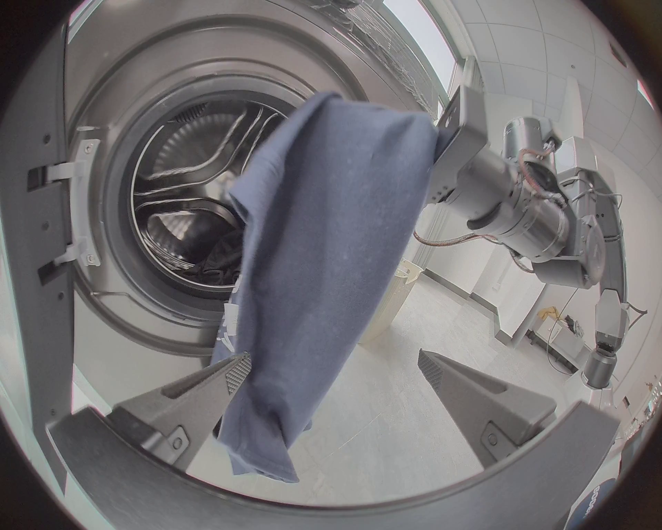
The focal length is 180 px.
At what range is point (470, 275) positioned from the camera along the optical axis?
1919 millimetres

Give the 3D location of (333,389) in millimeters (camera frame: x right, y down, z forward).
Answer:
(10, 404, 502)

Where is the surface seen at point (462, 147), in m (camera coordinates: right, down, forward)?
(0.069, -0.061, 0.070)

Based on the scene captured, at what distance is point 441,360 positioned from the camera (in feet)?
0.252

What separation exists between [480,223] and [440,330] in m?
1.222

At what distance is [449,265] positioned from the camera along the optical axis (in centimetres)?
211.9

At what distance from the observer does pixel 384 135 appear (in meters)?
0.084

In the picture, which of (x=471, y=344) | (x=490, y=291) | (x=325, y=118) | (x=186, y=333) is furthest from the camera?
(x=490, y=291)

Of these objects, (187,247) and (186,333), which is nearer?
(186,333)

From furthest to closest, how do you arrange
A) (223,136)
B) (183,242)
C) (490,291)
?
1. (490,291)
2. (183,242)
3. (223,136)

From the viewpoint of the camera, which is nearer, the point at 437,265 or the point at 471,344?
the point at 471,344

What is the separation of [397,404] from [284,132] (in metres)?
0.726

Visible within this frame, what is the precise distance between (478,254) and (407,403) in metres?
2.163

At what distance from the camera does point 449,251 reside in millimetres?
2102

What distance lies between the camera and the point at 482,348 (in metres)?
0.956

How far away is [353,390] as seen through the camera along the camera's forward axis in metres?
0.507

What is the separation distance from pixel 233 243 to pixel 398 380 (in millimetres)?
717

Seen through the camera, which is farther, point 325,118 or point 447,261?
point 447,261

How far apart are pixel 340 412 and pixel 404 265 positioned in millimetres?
733

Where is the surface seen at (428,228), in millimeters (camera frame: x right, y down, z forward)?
(1041, -374, 1741)

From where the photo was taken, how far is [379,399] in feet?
1.617

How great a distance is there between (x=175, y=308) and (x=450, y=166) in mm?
315

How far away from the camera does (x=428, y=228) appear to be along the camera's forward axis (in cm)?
173.6
